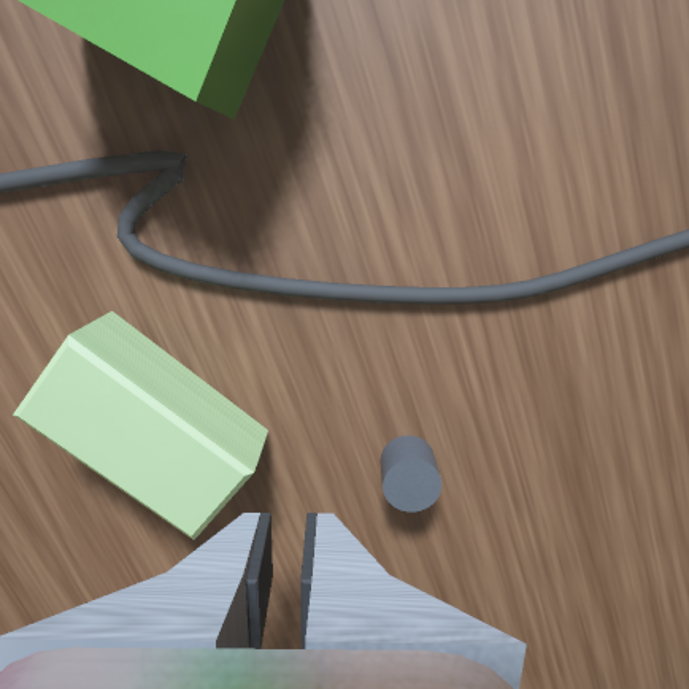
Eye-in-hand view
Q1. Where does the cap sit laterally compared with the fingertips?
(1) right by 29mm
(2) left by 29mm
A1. 1

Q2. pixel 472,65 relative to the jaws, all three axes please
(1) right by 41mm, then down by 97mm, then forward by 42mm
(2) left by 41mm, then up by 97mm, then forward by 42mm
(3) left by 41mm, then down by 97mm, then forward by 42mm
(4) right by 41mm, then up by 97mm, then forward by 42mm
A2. 4

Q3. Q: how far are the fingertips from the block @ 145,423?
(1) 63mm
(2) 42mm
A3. 2

